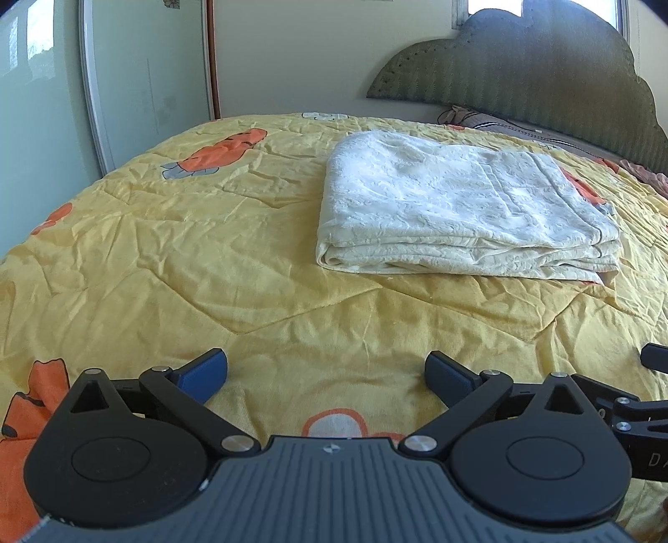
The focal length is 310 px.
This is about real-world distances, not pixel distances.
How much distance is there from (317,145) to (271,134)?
0.11m

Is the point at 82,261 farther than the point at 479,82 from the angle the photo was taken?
No

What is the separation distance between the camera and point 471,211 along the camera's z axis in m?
0.23

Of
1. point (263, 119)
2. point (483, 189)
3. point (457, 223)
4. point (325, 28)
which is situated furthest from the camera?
point (325, 28)

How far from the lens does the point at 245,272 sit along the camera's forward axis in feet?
0.65

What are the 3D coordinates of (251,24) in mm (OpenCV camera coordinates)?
(-360, -1167, 1031)

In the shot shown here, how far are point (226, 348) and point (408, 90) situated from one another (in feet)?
4.53

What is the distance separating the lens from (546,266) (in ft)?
0.63

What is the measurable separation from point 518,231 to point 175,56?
1314 mm

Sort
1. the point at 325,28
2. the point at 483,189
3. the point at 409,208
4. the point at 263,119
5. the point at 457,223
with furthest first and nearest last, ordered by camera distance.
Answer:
the point at 325,28 → the point at 263,119 → the point at 483,189 → the point at 409,208 → the point at 457,223

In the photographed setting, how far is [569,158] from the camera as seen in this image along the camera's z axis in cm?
54.1

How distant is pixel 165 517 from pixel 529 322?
0.655ft

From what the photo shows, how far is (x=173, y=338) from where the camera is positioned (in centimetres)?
15.4

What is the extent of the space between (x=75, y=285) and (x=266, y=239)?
0.16 metres

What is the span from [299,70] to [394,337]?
1420mm

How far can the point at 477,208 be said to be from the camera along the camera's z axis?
231mm

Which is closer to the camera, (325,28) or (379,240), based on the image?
(379,240)

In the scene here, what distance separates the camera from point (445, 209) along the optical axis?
0.23 m

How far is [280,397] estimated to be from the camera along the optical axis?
132mm

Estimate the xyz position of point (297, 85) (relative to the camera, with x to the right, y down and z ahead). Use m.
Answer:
(-0.150, -0.894, 1.220)

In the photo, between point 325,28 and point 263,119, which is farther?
point 325,28

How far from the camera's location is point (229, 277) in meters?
0.19

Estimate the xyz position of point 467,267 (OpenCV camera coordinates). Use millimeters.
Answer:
(88, -8, 185)
